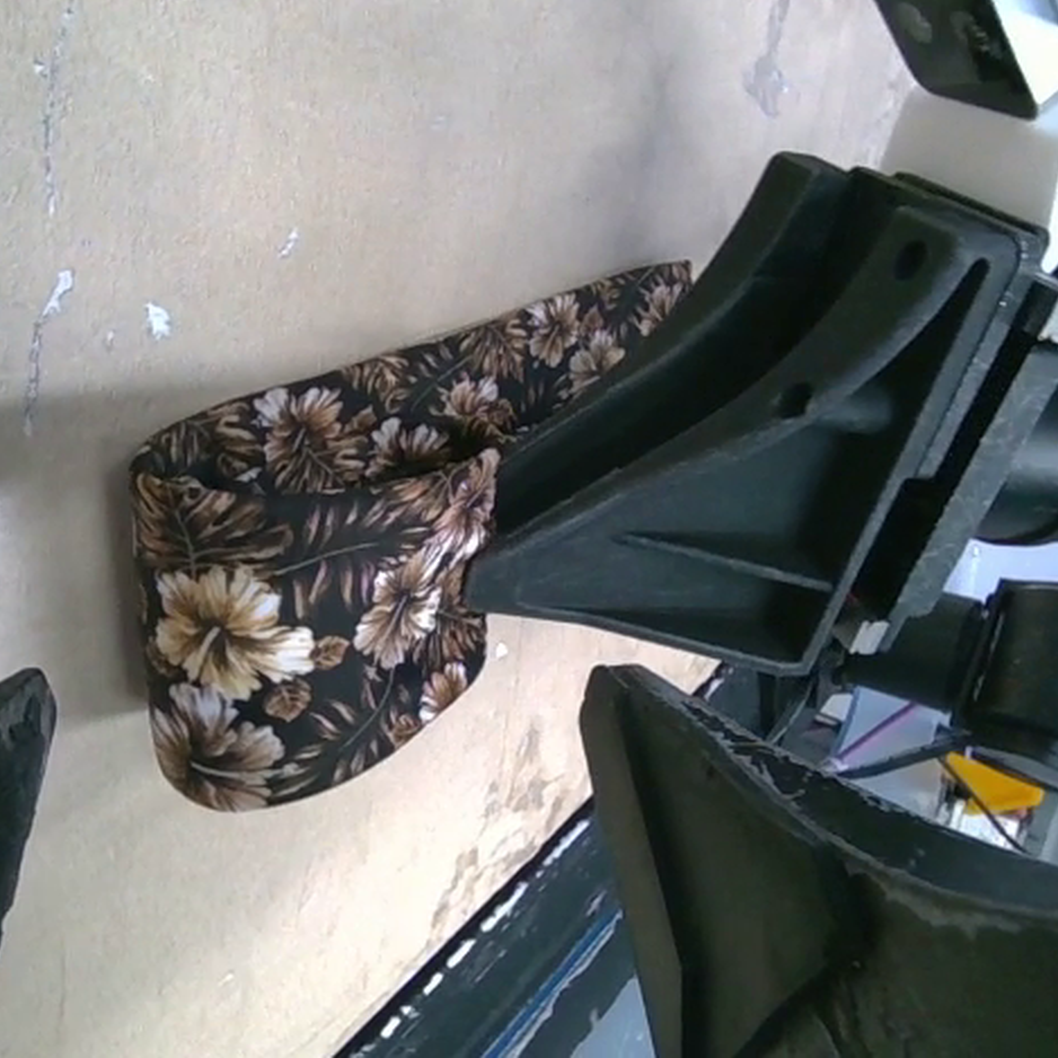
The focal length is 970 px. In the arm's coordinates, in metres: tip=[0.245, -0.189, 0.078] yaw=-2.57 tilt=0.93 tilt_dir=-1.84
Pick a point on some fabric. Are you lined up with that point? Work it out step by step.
Fabric: at (328, 533)
Where the gripper would land, going straight down: (208, 632)
Offset right in the picture ≈ 0.020 m
Offset up in the picture ≈ 0.016 m
Picture right, in the arm's axes = (cos(yaw), sin(yaw)) = (cos(-2.57), sin(-2.57)) = (-0.841, -0.541)
Picture up, in the arm's axes = (-sin(yaw), cos(yaw)) = (0.541, -0.841)
Move = offset right × picture right + offset up × picture up = 0.020 × (-0.841, -0.541) + 0.016 × (0.541, -0.841) = (-0.008, -0.024) m
New position = tip + move = (0.245, -0.189) + (-0.008, -0.024) = (0.237, -0.213) m
Distance to move = √((-0.008)² + (-0.024)²) = 0.025 m
Lined up (within 0.02 m)? 0.025 ≥ 0.02, so no
